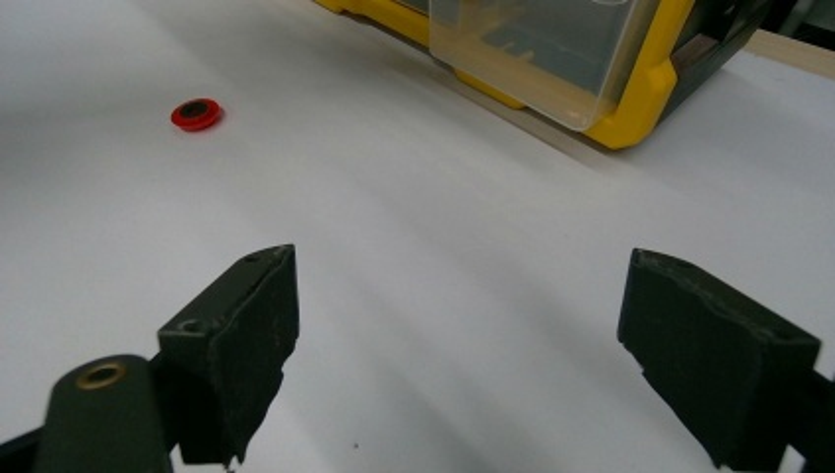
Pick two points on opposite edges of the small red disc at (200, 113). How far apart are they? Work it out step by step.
Actual span ≈ 2.9 cm
Edges: (174, 122), (219, 107)
Span in pixels = √((219 − 174)² + (122 − 107)²) = 47 px
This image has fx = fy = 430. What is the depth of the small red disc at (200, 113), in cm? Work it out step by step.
Depth = focal length × actual span ÷ span in pixels = 430 × 2.9 ÷ 47 = 26.5 cm
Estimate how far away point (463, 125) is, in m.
0.265
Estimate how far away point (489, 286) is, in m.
0.193
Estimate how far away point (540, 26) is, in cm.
24.1
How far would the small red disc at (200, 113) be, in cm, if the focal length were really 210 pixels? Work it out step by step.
Depth = focal length × actual span ÷ span in pixels = 210 × 2.9 ÷ 47 = 13.0 cm
